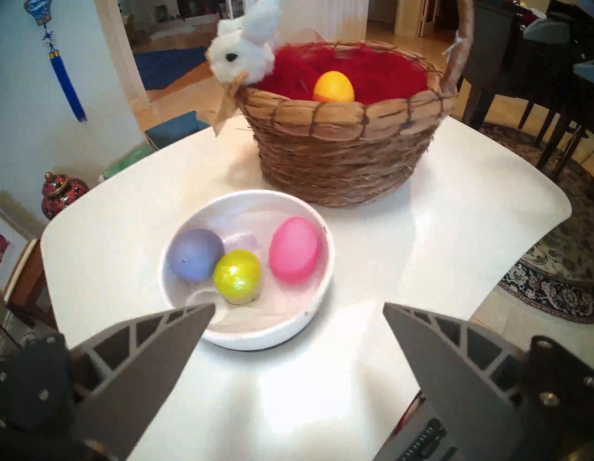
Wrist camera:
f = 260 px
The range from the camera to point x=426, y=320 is 0.09 m.
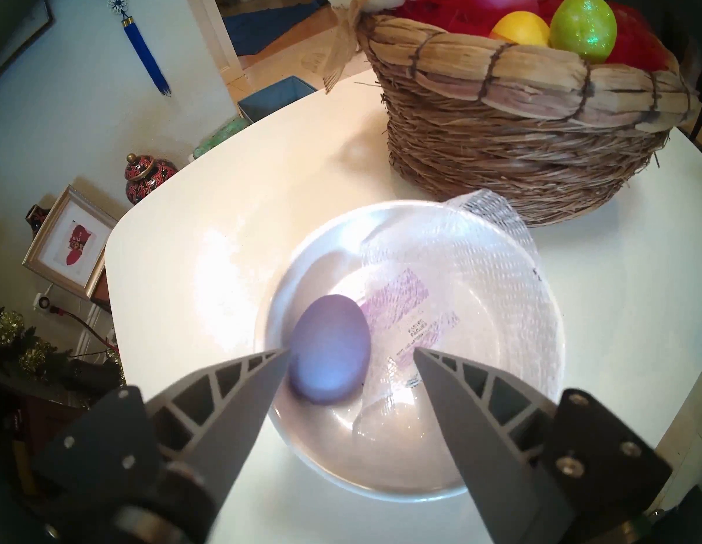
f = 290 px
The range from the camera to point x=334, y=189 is 0.24 m.
